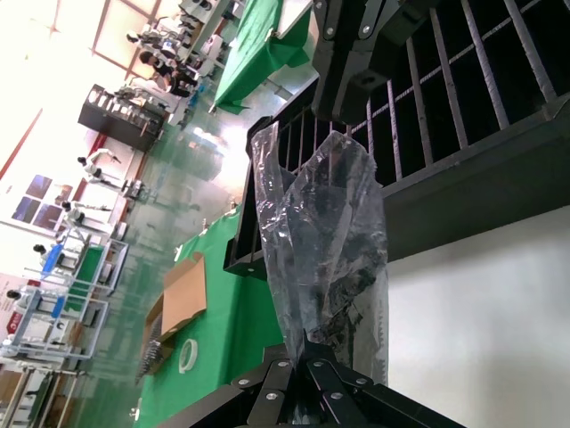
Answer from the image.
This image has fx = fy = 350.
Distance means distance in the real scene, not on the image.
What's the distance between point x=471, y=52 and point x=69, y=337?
723.6 centimetres
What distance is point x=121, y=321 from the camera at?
503.3 centimetres
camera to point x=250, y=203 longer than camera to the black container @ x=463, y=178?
yes
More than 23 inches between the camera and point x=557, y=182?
no
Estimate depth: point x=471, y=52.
40.7 centimetres
